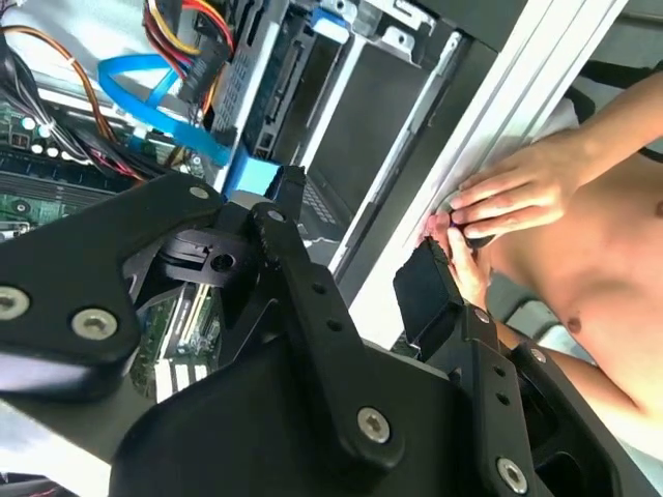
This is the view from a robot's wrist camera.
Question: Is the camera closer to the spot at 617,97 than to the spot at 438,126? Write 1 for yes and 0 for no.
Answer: 0

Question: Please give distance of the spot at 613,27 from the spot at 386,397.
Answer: Approx. 1.525 metres

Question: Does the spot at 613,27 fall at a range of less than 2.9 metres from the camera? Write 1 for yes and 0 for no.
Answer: 1

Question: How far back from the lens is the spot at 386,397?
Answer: Approx. 0.069 metres

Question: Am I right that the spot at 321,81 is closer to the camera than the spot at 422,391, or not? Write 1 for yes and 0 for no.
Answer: 0

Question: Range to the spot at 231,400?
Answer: Approx. 0.063 metres

